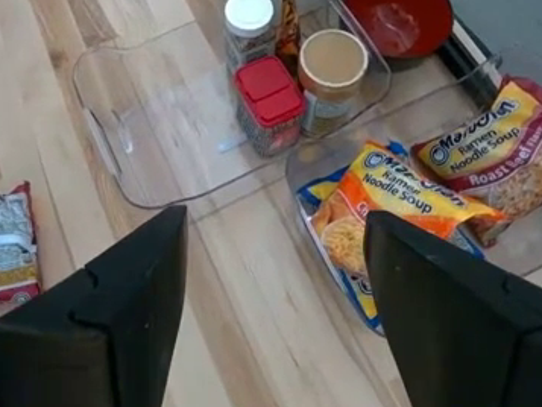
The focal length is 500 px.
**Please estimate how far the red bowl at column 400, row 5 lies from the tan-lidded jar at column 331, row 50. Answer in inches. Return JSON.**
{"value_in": 6.1}

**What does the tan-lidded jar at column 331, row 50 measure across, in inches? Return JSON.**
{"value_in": 2.0}

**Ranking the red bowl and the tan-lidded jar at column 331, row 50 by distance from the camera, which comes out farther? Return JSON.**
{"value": "red bowl"}

